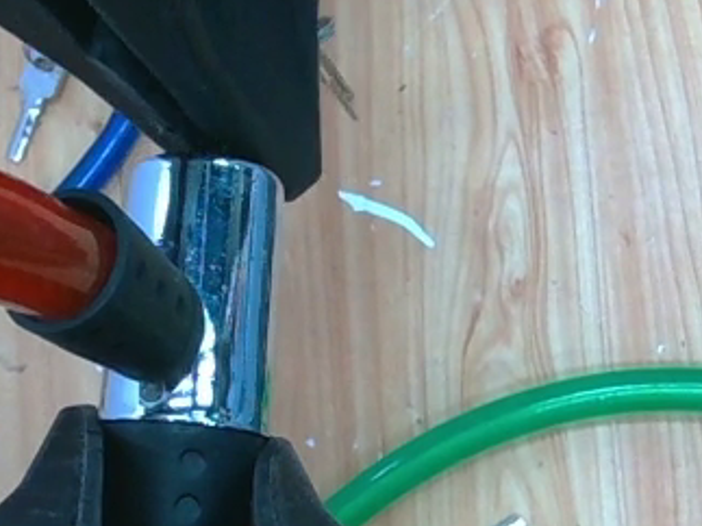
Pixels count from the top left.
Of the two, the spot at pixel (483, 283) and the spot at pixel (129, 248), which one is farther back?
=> Of the spot at pixel (483, 283) and the spot at pixel (129, 248), the camera is farther from the spot at pixel (483, 283).
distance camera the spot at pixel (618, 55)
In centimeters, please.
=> The distance between the lens and the spot at pixel (618, 55) is 28.8 cm.
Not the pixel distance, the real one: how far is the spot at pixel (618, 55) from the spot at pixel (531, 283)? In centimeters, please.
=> The vector from the spot at pixel (618, 55) to the spot at pixel (531, 283) has a length of 6.9 cm.
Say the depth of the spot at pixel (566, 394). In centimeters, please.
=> From where the picture was taken, the spot at pixel (566, 394) is about 26.4 cm away.
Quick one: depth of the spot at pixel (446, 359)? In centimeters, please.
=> From where the picture was taken, the spot at pixel (446, 359) is about 28.4 cm away.
